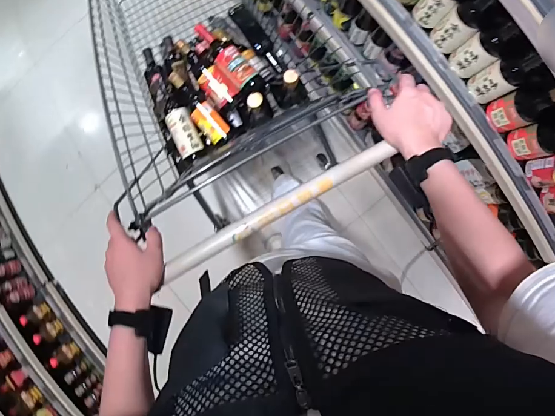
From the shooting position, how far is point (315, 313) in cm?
30.2

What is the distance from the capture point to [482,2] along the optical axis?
46.5 cm

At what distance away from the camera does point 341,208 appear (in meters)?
1.487

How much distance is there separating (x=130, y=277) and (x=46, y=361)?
113.4 centimetres

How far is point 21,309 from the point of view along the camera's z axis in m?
1.279

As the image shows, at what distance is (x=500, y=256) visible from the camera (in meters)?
0.356

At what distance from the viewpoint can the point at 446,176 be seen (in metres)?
0.422

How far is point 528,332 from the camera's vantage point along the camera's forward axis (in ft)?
0.769

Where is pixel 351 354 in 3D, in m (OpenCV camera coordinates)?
(0.046, 0.098, 0.231)

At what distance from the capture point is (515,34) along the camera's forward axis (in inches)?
18.19

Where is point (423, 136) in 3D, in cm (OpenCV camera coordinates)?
(19.3, -9.9, 46.7)

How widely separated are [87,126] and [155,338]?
1.410 m

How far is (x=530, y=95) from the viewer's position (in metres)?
0.519

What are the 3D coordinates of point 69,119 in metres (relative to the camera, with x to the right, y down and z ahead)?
(-0.998, -0.411, 1.523)
